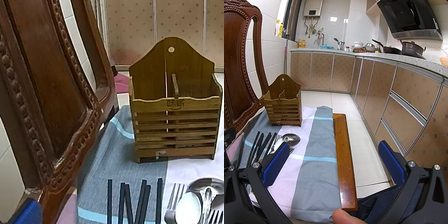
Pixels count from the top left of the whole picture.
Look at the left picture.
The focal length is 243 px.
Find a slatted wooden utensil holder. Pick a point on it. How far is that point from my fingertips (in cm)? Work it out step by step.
Where the fingertips would meet: pixel (138, 195), depth ≈ 13.1 cm
Slatted wooden utensil holder: pixel (176, 124), depth ≈ 36.7 cm
Forward = object depth - fingertip depth = 36.7 - 13.1 = 23.6 cm
Right of the fingertips ≈ 5.6 cm
Down from the fingertips ≈ -4.5 cm
Total distance = √(forward² + right² + down²) = √(23.6² + 5.6² + (-4.5)²) = 24.7 cm
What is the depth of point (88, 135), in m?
0.37
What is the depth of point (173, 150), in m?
0.39
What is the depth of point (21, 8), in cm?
22.7
